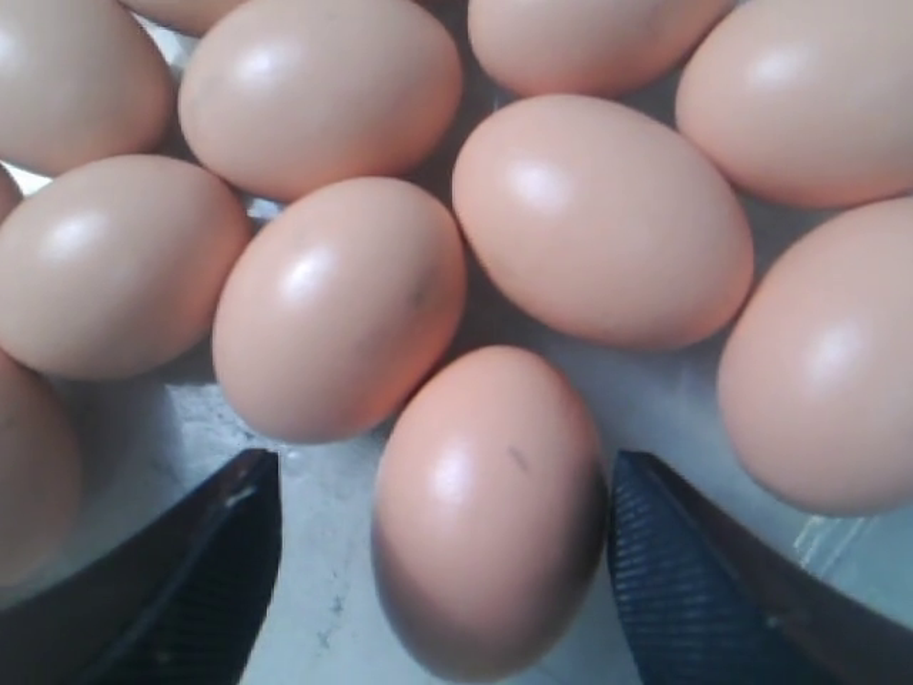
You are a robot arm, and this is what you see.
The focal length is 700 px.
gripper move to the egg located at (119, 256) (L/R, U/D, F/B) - Left 0.057 m / up 0.038 m / forward 0.018 m.
